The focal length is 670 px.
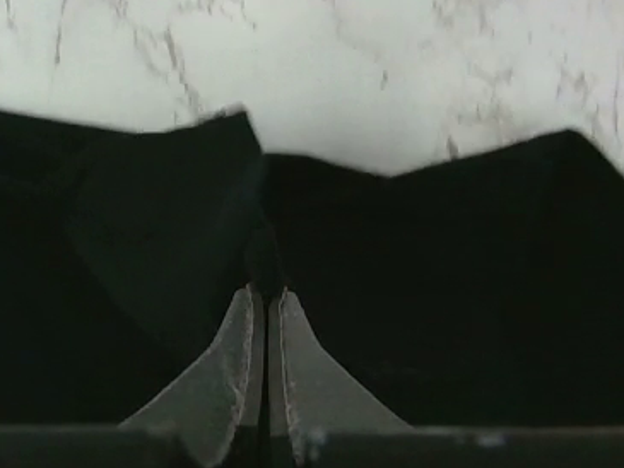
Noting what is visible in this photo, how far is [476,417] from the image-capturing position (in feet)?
0.988

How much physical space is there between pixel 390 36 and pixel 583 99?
10.7 centimetres

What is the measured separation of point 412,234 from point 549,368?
86mm

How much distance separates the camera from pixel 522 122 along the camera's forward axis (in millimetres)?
347

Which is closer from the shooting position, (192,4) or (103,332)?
(103,332)

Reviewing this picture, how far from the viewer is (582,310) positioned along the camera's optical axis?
0.311 metres

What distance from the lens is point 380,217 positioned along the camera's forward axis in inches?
13.20

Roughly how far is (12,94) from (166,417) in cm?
38.4

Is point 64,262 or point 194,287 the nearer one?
point 194,287

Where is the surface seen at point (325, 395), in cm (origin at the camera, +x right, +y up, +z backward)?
(0.2, -2.1, -8.9)

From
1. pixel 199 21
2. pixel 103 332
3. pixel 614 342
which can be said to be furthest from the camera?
pixel 199 21

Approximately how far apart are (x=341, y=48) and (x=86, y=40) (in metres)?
0.162

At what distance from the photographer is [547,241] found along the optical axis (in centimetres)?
31.9

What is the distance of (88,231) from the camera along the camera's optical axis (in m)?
0.359

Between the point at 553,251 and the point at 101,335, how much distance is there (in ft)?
0.752

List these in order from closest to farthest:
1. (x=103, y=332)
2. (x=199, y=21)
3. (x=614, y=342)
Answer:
(x=614, y=342), (x=103, y=332), (x=199, y=21)

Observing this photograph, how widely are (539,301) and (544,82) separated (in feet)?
0.383

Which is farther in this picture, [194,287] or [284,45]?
[284,45]

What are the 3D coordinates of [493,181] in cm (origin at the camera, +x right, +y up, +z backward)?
(8.9, 2.6, -33.3)

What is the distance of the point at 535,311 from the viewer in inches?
12.33

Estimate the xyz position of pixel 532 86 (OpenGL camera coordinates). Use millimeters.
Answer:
(114, 77, -351)

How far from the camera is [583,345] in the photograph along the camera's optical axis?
1.007 ft

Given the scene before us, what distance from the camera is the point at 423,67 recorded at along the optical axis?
364mm
